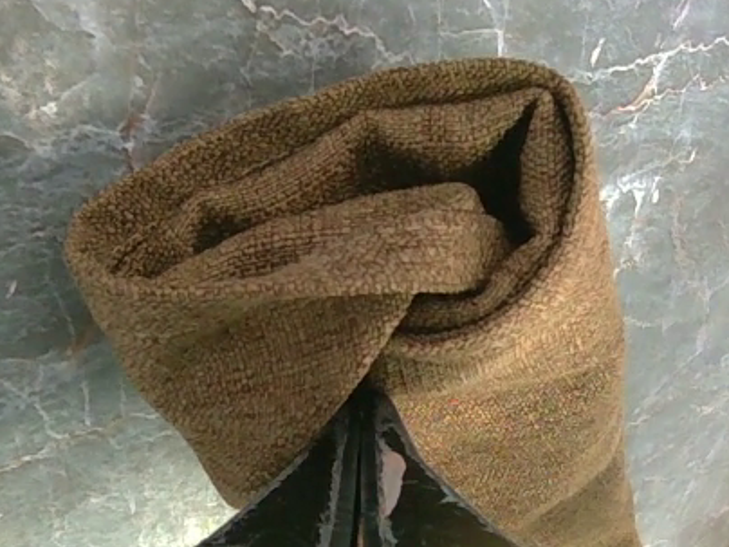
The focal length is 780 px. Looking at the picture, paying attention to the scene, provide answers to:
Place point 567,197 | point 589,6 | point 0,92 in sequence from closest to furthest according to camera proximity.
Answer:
point 0,92 < point 567,197 < point 589,6

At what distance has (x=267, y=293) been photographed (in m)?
0.107

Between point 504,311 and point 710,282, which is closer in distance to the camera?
point 504,311

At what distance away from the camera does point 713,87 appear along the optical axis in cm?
19.8

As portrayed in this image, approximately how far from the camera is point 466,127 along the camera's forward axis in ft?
0.393

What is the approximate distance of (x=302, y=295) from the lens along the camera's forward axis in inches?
4.23

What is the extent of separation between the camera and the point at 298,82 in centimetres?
12.2

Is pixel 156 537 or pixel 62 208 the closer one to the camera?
pixel 62 208

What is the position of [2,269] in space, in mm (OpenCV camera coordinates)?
(-48, 0, 105)

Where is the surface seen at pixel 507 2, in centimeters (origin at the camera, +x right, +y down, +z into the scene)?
(2.6, -4.8, 14.2)

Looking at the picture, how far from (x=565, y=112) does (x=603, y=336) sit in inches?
1.90

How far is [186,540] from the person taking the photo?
14.7 centimetres

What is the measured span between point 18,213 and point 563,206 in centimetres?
7.9

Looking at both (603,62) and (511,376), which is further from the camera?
(603,62)

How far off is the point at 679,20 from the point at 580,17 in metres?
0.036

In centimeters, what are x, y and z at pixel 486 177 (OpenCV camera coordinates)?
(1.9, -1.5, 12.5)

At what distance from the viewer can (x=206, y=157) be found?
112 millimetres

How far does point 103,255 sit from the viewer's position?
0.107 m

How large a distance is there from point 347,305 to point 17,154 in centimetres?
4.8

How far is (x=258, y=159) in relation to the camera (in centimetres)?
11.7

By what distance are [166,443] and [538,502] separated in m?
0.084

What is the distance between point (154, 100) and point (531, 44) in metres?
0.076

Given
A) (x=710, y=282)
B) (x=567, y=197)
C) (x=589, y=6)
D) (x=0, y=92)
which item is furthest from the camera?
(x=710, y=282)
